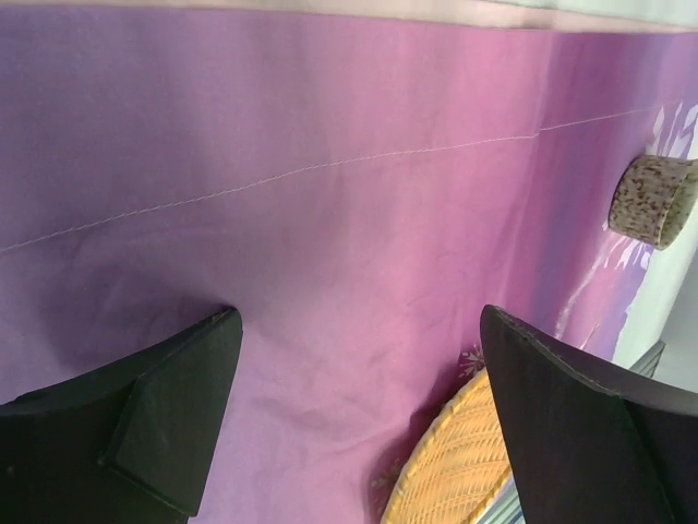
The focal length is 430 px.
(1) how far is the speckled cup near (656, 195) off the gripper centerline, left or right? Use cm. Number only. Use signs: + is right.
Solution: 20.7
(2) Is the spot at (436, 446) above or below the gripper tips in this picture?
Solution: below
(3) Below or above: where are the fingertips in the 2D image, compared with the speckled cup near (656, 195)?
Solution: below
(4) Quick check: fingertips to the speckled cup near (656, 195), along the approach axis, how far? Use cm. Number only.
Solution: 14.4
